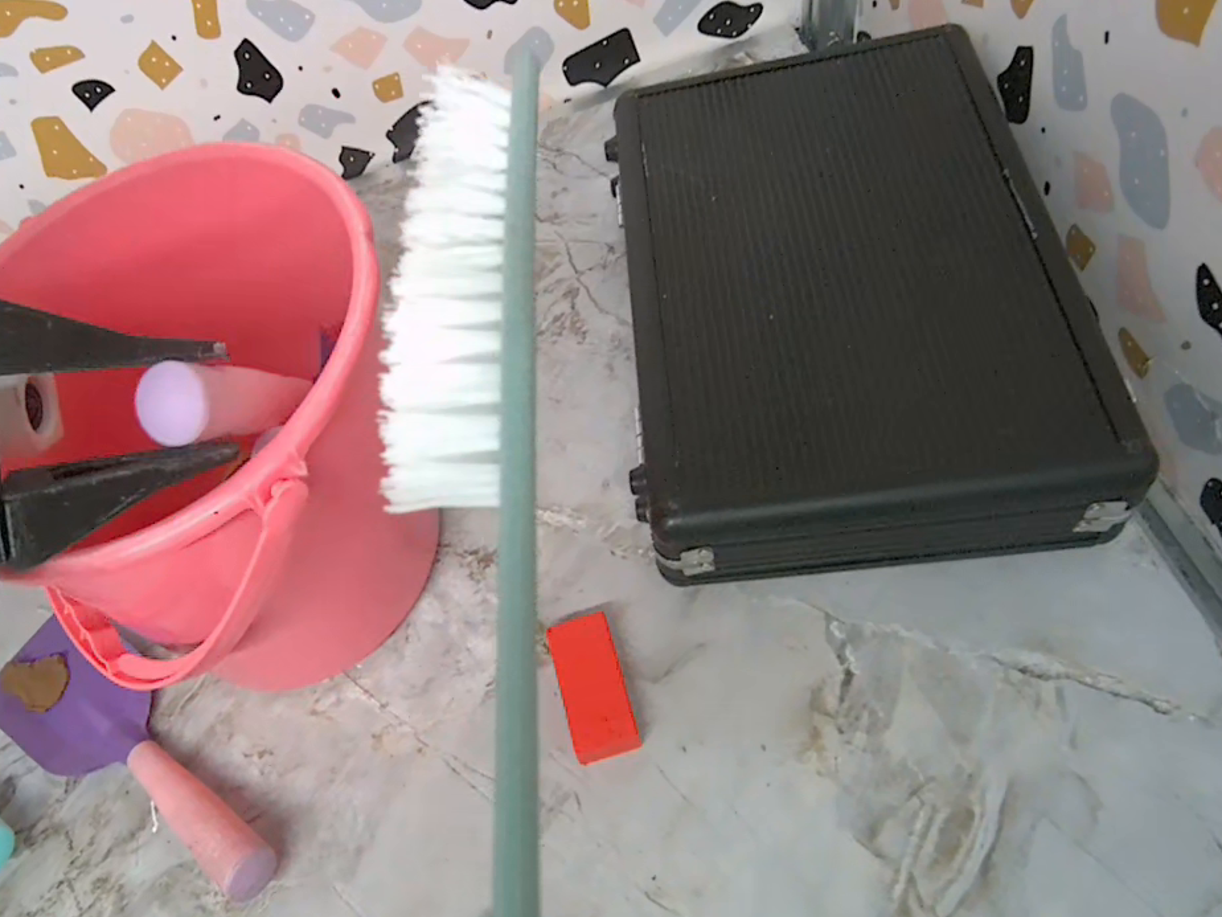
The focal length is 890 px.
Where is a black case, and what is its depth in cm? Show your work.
Position in the image: (881, 388)
Opposite edges: (633, 326), (1075, 279)
Size in the image = √((1075 - 633)² + (326 - 279)²) = 444 px
Real size ≈ 20.1 cm
Depth = focal length · real size / size in the image = 890 · 20.1 / 444 = 40.3 cm
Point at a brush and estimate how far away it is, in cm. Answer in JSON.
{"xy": [458, 327], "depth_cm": 11.7}
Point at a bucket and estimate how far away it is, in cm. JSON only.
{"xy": [263, 564], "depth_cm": 31.5}
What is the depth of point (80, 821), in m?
0.451
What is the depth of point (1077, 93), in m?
0.453
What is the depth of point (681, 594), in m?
0.439
